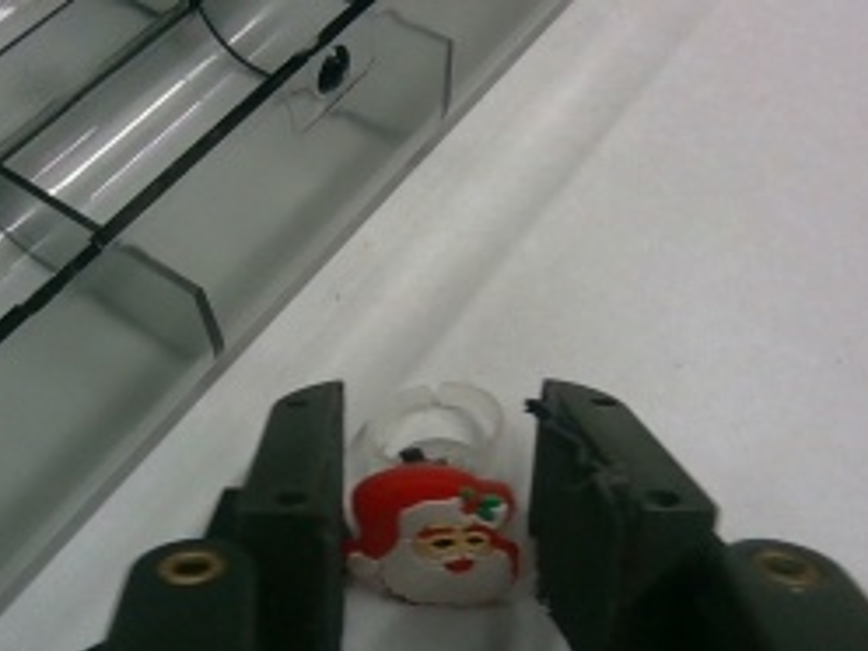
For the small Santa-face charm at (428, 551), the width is 17 millimetres.
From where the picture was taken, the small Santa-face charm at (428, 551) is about 93 millimetres away.
